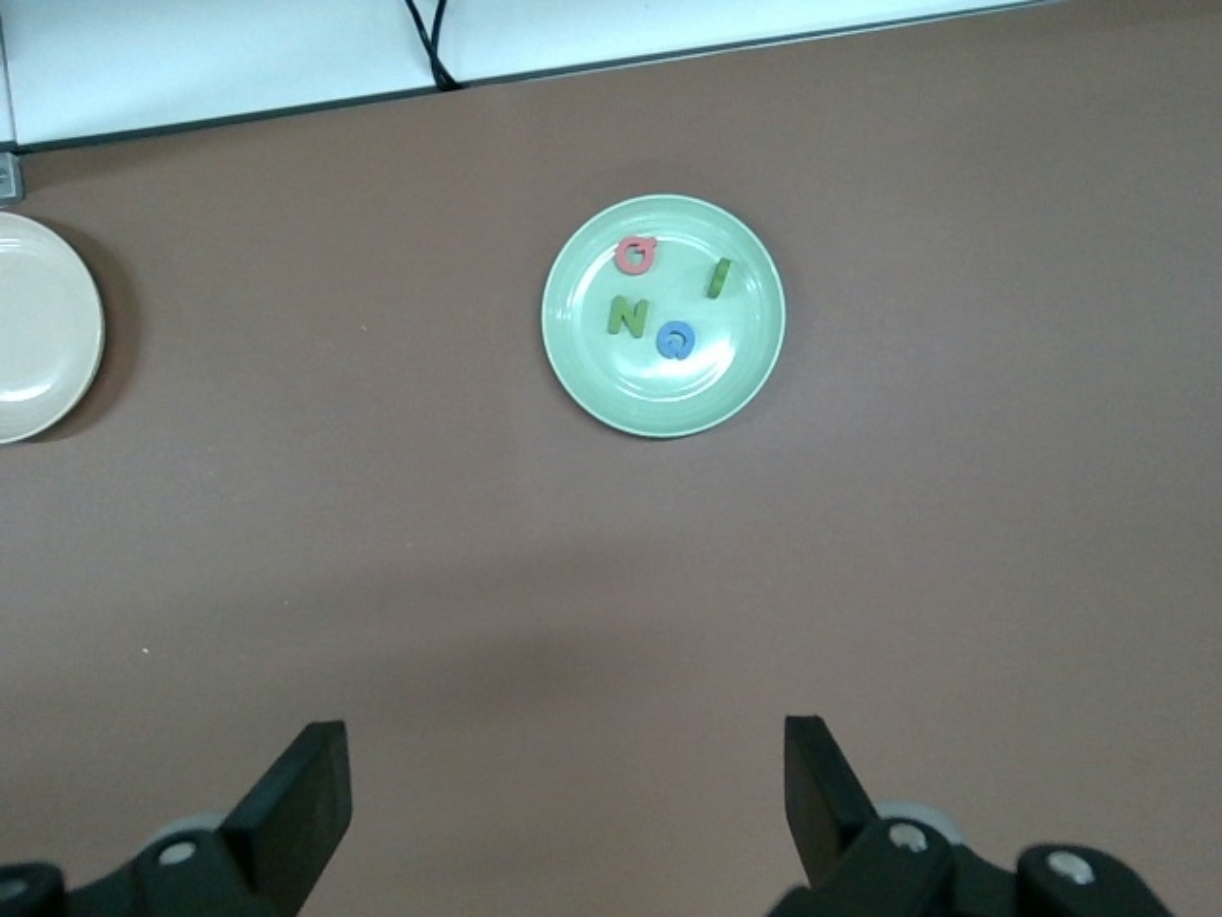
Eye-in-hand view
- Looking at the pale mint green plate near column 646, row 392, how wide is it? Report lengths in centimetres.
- 19.6cm.
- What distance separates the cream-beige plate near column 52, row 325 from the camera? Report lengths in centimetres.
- 63.9cm.
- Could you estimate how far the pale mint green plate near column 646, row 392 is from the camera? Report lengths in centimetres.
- 61.6cm.
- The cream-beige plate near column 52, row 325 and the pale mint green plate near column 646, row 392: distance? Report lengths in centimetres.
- 52.2cm.
